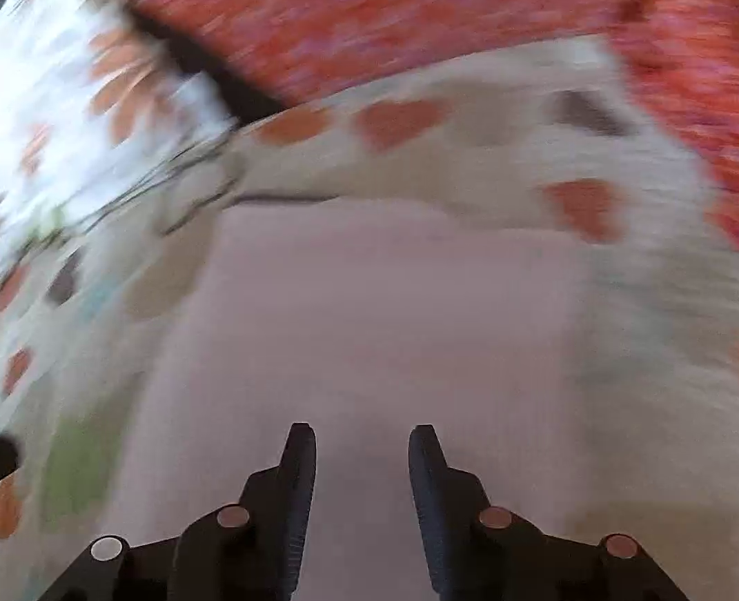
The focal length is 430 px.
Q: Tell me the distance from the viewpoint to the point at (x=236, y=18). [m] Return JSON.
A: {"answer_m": 0.396}
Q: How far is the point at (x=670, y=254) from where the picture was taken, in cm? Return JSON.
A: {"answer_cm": 21.5}
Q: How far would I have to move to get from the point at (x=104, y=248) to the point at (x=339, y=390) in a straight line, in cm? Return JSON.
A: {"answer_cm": 34.2}
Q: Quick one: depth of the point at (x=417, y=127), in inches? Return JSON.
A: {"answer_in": 13.4}
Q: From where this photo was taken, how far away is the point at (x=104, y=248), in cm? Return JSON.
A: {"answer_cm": 39.6}
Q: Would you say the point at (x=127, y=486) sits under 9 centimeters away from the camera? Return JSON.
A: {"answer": false}
